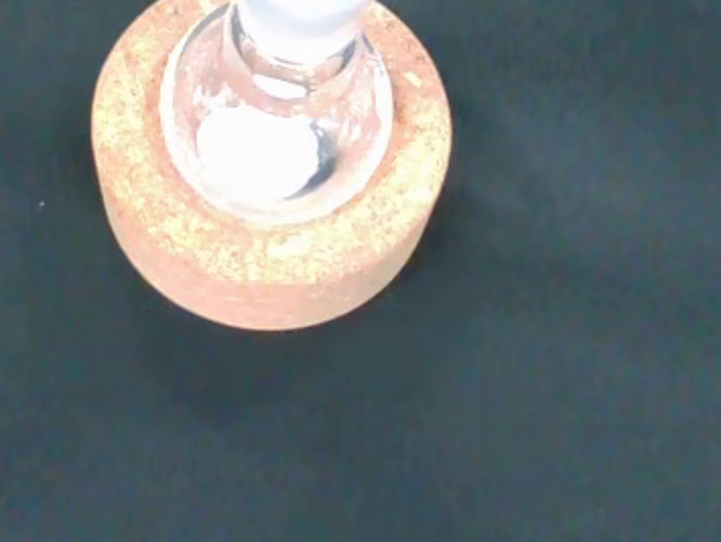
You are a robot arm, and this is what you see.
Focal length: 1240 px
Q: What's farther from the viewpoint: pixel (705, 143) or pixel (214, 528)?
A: pixel (705, 143)
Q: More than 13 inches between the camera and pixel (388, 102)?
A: no
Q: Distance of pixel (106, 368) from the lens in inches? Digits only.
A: 10.8
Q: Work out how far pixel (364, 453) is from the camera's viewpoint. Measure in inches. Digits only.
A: 10.8
